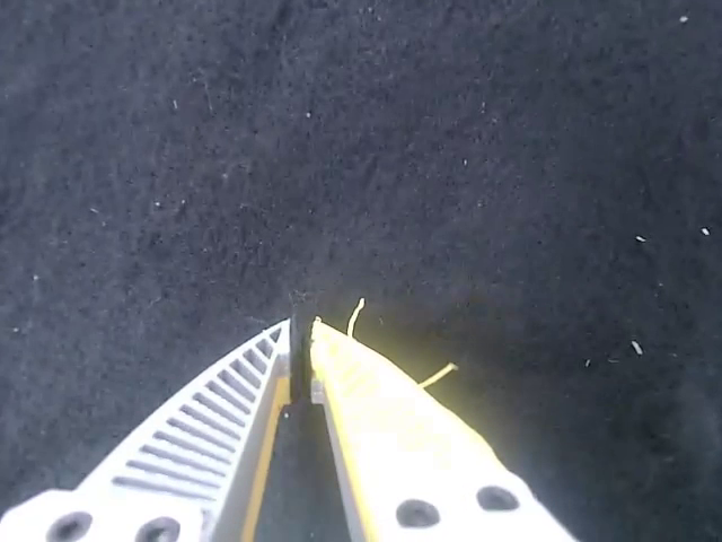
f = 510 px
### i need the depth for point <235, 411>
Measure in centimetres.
~9cm.

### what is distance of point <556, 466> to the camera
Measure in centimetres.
~13cm.

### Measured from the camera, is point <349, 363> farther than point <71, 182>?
Nope.

